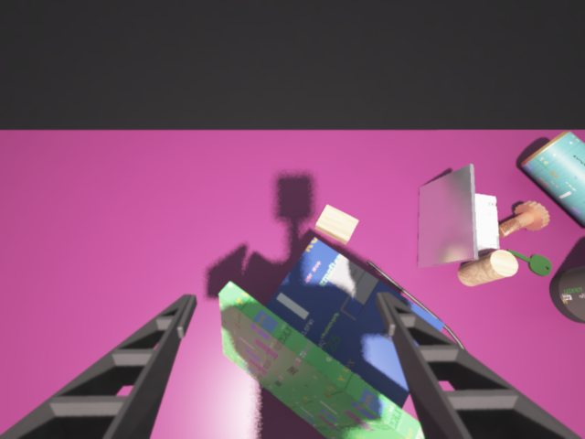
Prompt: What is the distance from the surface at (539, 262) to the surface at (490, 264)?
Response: 127 mm

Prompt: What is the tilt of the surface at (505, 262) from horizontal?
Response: 0 degrees

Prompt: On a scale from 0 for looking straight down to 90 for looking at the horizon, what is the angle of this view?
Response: 21 degrees

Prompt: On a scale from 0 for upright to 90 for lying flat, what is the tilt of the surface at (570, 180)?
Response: 30 degrees

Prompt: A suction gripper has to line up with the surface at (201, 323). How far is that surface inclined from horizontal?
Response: 0 degrees

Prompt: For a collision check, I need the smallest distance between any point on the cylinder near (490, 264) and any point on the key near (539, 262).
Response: 50 mm

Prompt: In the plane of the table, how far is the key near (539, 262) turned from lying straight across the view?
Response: 29 degrees

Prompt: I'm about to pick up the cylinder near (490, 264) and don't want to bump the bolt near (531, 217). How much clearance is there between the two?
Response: 46 mm

